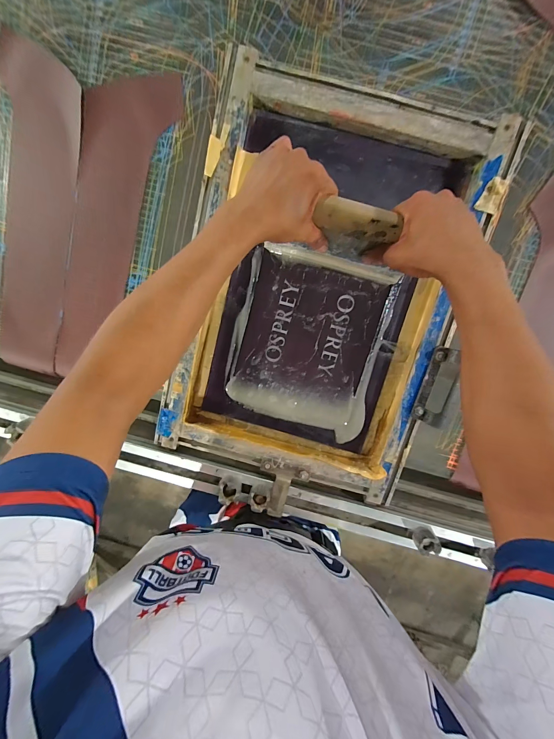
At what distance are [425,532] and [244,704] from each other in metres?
0.414

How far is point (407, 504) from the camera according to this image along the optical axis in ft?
1.613

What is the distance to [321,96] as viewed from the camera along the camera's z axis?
0.377 m

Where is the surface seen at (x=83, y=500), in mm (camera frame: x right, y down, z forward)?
(-135, 91, 201)

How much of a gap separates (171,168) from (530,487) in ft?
1.827

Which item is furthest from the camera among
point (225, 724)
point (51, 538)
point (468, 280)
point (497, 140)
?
point (497, 140)

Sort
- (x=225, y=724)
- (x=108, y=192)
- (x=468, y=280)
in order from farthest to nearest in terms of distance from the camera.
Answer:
(x=108, y=192) → (x=468, y=280) → (x=225, y=724)

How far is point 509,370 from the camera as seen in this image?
23.8 centimetres

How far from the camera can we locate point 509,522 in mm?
223

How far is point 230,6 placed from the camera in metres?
0.384

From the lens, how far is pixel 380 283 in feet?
1.446

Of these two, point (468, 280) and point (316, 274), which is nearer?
point (468, 280)

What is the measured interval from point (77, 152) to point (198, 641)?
0.593 metres

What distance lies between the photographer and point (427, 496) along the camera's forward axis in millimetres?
507

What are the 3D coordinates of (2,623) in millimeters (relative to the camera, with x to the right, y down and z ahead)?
(-143, 132, 151)

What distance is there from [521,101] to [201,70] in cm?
43.5

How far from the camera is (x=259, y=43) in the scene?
0.393 meters

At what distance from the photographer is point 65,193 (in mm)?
435

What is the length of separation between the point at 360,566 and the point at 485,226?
1419 millimetres

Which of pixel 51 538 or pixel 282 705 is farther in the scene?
pixel 51 538

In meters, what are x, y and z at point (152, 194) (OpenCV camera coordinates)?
(-0.186, -0.261, 0.434)

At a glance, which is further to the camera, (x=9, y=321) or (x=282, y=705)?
(x=9, y=321)

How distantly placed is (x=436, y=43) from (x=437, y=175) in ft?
0.515
